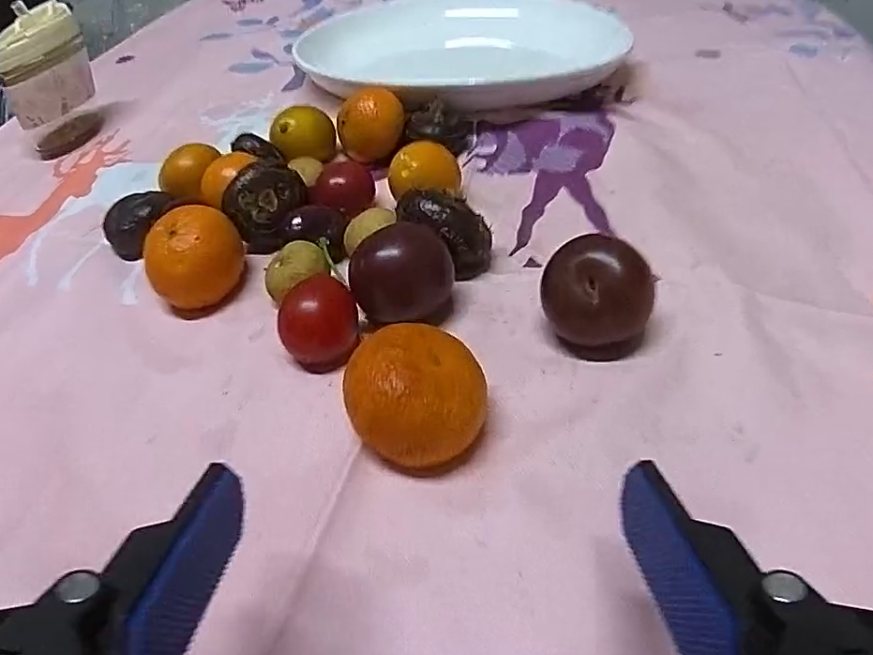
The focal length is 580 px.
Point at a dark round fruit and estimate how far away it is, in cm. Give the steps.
Pixel: (401, 273)
Edge pixels: (348, 278), (452, 266)
Size in pixels = √((452 − 348)² + (278 − 266)²) = 105 px
True size ≈ 3.7 cm
Depth = focal length × true size / size in pixels = 580 × 3.7 / 105 = 20.4 cm
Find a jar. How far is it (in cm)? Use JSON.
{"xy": [42, 66], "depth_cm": 34.3}
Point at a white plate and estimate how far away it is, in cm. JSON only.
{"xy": [469, 48], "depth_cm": 43.9}
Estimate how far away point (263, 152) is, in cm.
28.9
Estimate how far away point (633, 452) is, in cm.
16.8
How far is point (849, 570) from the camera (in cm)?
12.5
